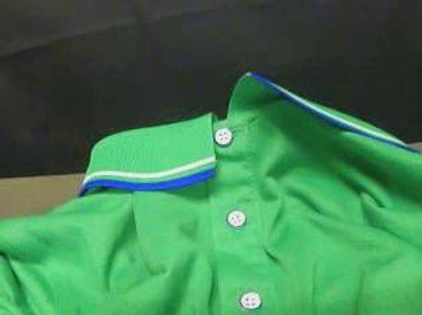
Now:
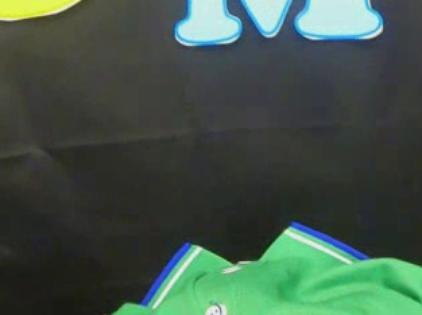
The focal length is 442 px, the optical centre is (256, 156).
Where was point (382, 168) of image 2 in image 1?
[351, 56]
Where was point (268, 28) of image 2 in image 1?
out of view
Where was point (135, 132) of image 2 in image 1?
[74, 31]
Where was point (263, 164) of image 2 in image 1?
[215, 55]
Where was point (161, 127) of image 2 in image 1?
[100, 22]
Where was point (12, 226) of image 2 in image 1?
out of view
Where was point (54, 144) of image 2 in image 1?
out of view
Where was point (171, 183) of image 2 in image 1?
[118, 83]
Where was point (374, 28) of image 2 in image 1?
out of view
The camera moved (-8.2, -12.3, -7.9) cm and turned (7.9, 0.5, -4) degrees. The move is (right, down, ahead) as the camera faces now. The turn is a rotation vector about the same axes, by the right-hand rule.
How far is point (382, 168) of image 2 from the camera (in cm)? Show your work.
Match in image 1: (351, 56)
Lens distortion: too large to triangulate
Depth by eye ≈ 89.7 cm
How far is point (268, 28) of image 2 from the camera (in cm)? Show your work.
Match in image 1: out of view, so can't triangulate
Depth by eye ≈ 74.5 cm
